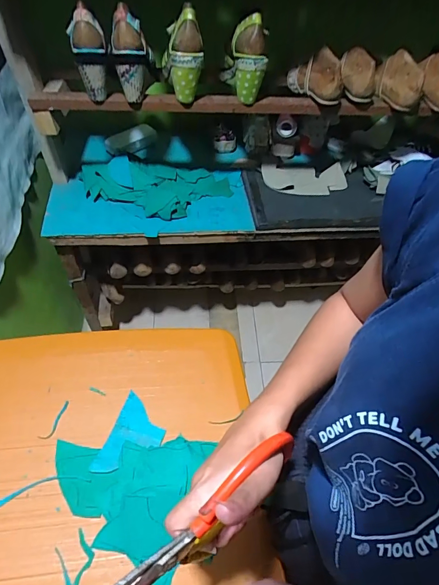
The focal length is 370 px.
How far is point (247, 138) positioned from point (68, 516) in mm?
1037

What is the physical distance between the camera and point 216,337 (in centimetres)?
58.5

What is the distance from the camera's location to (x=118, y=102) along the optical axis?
2.349ft

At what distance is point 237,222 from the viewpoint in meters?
0.921

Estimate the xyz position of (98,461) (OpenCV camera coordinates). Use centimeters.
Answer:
(-15.5, 21.7, 46.9)

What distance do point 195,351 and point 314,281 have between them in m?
0.877

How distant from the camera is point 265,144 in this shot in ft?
3.675

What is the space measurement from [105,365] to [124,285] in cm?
66.8

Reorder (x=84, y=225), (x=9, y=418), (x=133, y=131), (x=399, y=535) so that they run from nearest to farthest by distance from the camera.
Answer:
1. (x=399, y=535)
2. (x=9, y=418)
3. (x=84, y=225)
4. (x=133, y=131)

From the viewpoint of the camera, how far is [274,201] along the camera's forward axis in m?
0.979

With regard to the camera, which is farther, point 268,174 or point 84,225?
point 268,174

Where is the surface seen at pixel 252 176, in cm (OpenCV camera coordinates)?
(9.7, -33.7, 106.0)

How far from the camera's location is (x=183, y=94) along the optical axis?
73.7cm

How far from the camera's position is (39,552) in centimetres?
41.3

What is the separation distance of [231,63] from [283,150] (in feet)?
1.150

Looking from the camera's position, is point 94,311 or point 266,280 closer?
point 94,311

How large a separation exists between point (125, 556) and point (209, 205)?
0.763m

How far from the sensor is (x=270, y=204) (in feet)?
3.181

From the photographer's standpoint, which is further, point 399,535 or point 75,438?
point 75,438

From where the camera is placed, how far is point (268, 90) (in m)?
0.969

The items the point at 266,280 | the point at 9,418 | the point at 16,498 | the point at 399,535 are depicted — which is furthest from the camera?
the point at 266,280

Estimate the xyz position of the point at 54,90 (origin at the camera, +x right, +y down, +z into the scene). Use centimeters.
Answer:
(-32.0, -39.1, 71.1)

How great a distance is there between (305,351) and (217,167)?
0.806m
